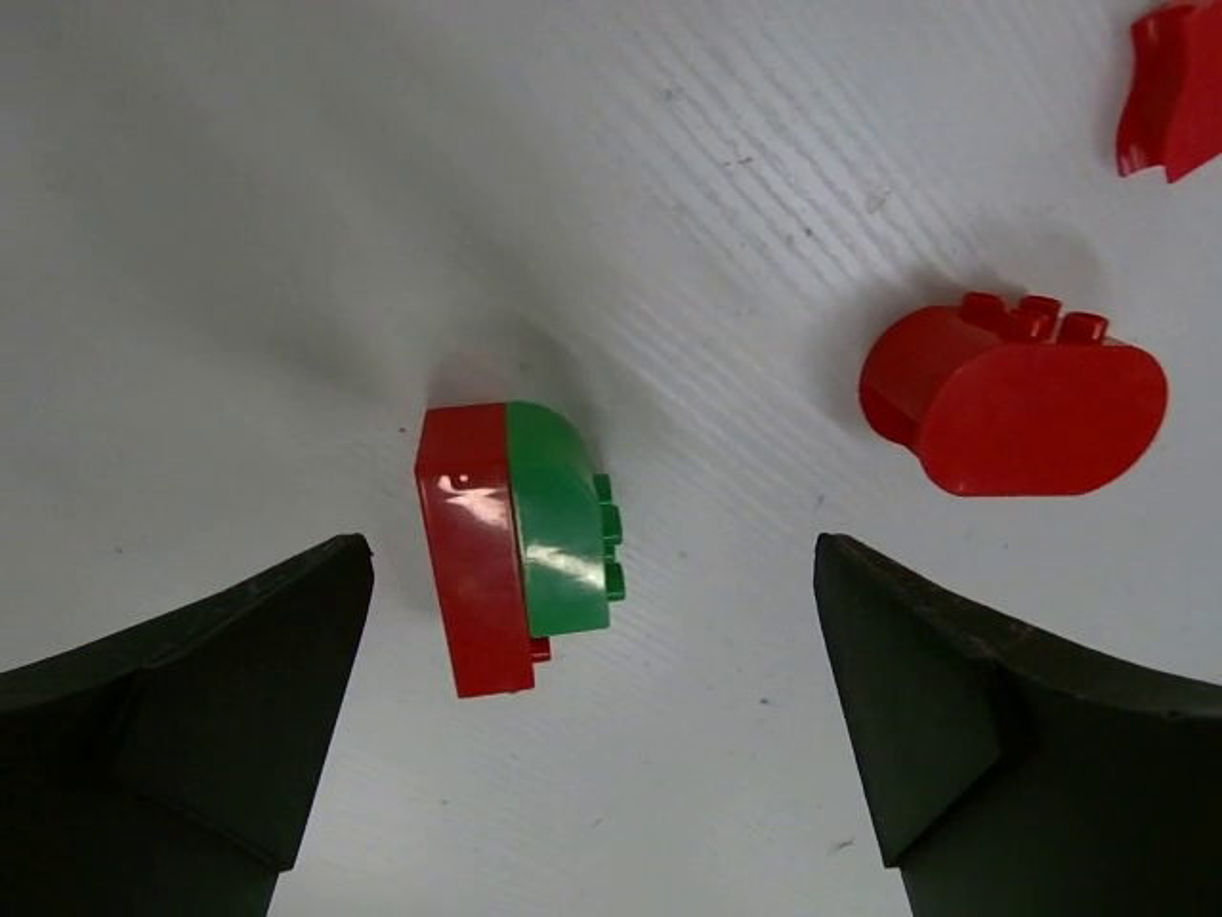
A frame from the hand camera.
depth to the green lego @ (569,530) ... 0.164 meters.
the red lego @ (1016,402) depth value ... 0.167 meters.
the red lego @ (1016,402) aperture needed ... 0.044 meters.
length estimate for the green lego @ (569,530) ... 0.052 meters.
